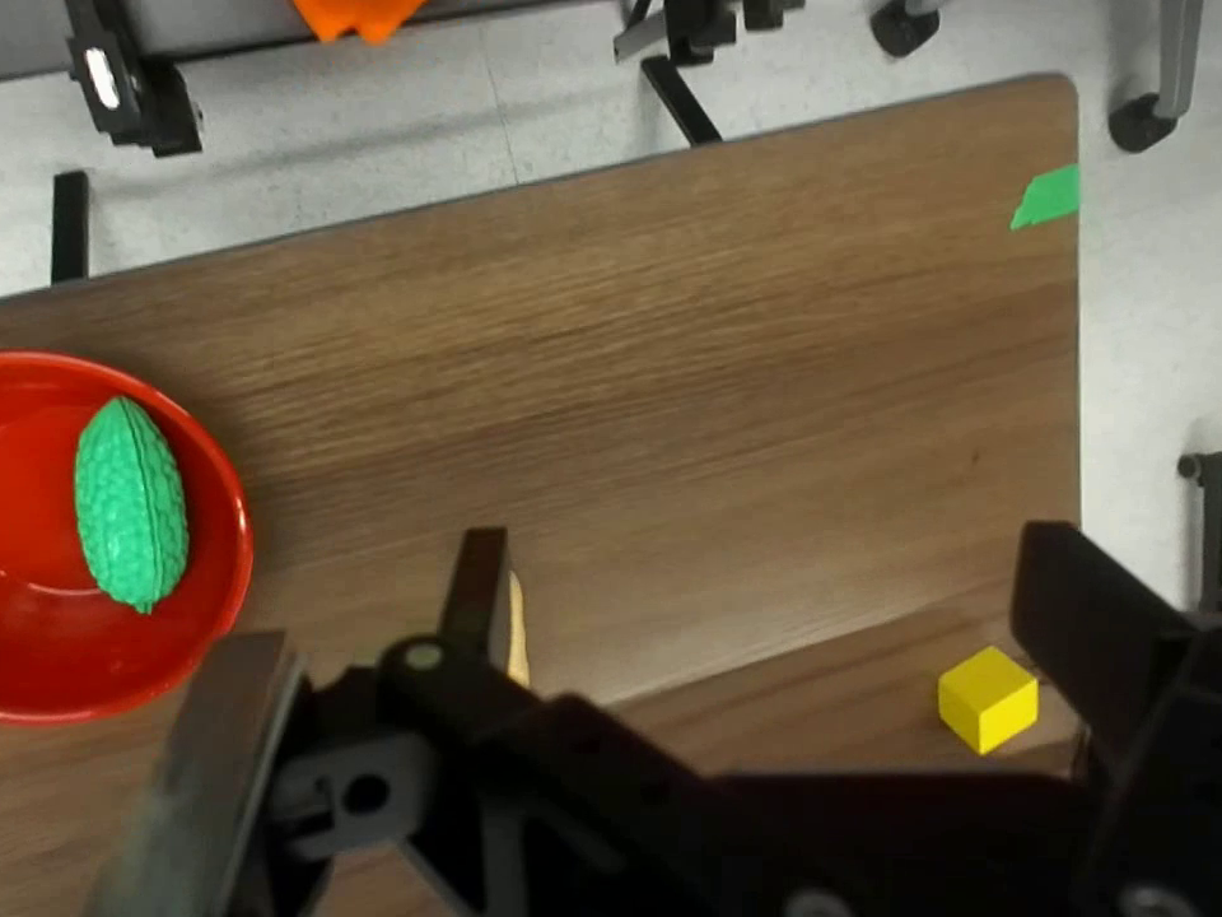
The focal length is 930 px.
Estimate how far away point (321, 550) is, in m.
0.455
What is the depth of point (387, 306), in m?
0.430
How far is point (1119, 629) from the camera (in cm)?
13.2
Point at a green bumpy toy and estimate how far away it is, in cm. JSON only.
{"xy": [126, 479], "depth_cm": 38.0}
